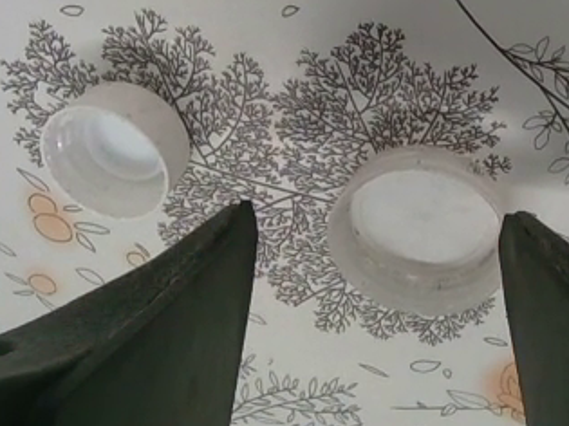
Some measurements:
is the spot at [183, 26] nearer to camera compared to the spot at [35, 343]

Nope.

Tell me how far into the scene the spot at [387, 161] sits, measured from the camera.

154 millimetres.

How far is the spot at [183, 26] located from the spot at [324, 87]?

33 millimetres.

Can you tell how far the spot at [475, 215] is from the camera?

155 millimetres.

Say whether the spot at [324, 87] is located less than 100 millimetres from the camera that shot this.

Nope.

Is the spot at [69, 289] located more distant from the camera compared to the spot at [369, 152]?

Yep.

